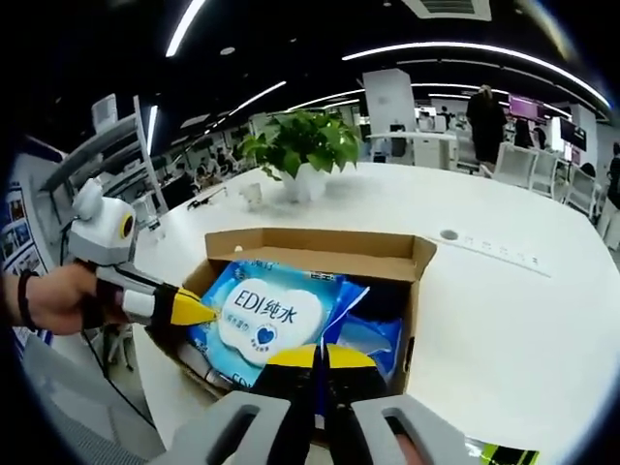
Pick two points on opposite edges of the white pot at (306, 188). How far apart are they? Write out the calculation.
Actual size ≈ 13.7 cm
Opposite edges: (286, 190), (325, 176)
Apparent size = √((325 - 286)² + (190 - 176)²) = 41 px
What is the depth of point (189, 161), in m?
4.63
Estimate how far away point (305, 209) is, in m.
0.60
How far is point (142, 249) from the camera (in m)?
0.69
